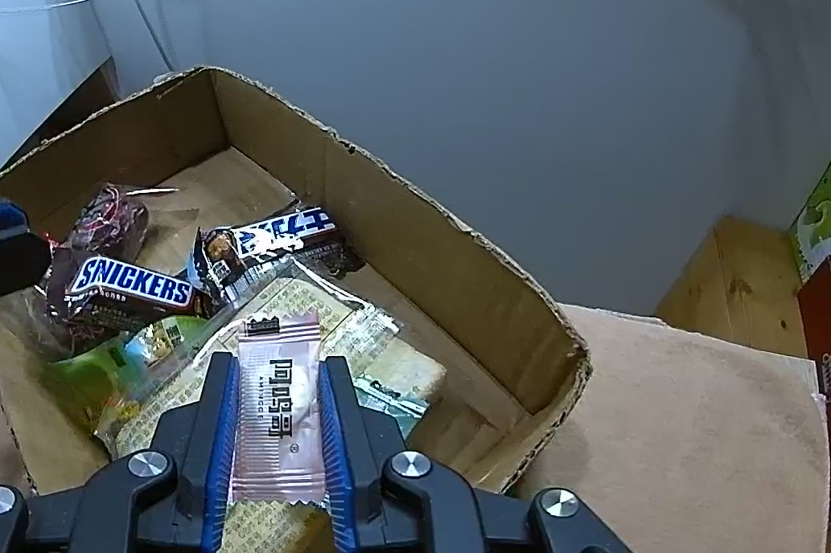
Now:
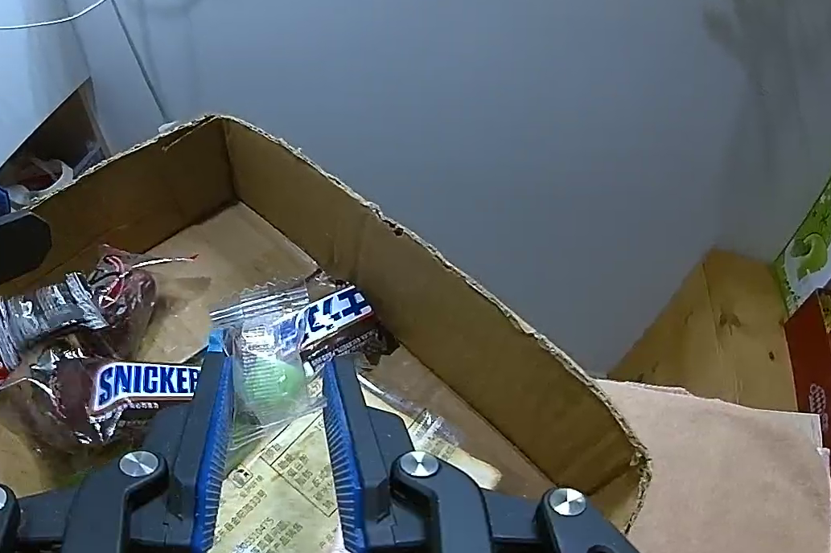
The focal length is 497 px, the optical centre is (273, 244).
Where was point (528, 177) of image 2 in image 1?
[532, 141]
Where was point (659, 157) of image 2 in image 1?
[661, 120]
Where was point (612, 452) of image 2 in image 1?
[555, 350]
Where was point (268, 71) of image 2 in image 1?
[277, 44]
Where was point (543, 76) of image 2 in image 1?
[539, 40]
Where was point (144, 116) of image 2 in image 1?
hidden
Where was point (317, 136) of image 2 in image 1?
[326, 105]
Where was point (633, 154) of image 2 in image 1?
[635, 117]
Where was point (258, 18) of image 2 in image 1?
out of view
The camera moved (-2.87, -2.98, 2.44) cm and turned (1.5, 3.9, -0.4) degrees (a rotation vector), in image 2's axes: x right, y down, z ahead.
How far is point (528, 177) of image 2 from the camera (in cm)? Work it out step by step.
Same point in image 1: (532, 141)
Lens distortion: too large to triangulate
Depth ≈ 56.3 cm
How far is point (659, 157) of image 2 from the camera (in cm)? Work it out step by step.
Same point in image 1: (661, 120)
Lens distortion: too large to triangulate
Depth ≈ 46.1 cm
